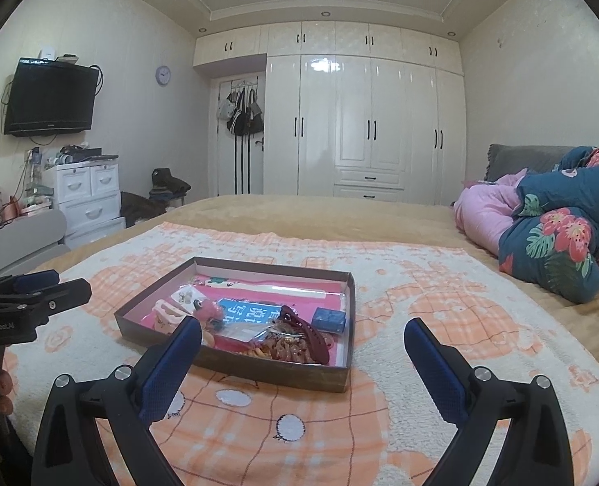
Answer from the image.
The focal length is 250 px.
Q: Which is the more faraway one, point <496, 293> or point <346, 243>? Answer in a sentence.
A: Measured from the camera, the farther of point <496, 293> and point <346, 243> is point <346, 243>.
Q: Which is the more faraway one, point <327, 48> or point <208, 120>? Answer in a sentence.
A: Measured from the camera, the farther of point <327, 48> and point <208, 120> is point <208, 120>.
Q: Which is the more faraway one, point <130, 179> or point <261, 122>? Answer in a sentence.
A: Measured from the camera, the farther of point <130, 179> and point <261, 122> is point <261, 122>.
